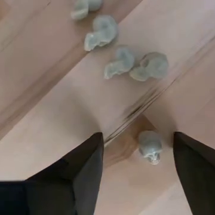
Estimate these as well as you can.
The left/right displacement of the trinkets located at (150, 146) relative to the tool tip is 0.004 metres right.
